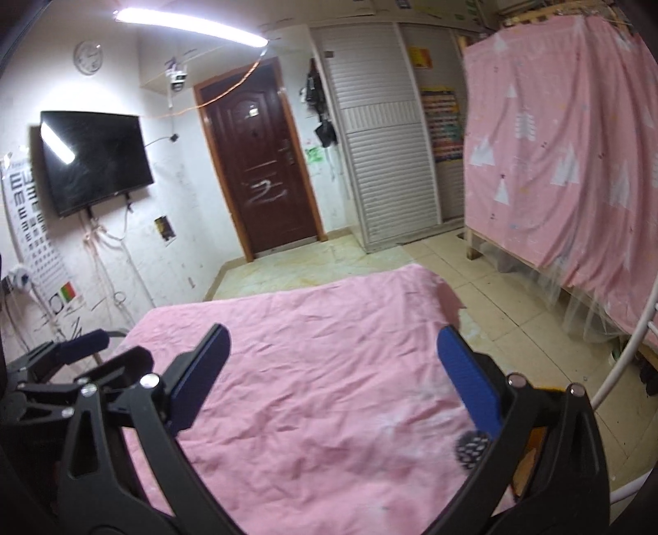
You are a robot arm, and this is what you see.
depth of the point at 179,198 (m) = 1.95
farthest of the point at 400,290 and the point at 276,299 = point at 276,299
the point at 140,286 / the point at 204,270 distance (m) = 0.99
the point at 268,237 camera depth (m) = 2.70
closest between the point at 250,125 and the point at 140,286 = point at 140,286
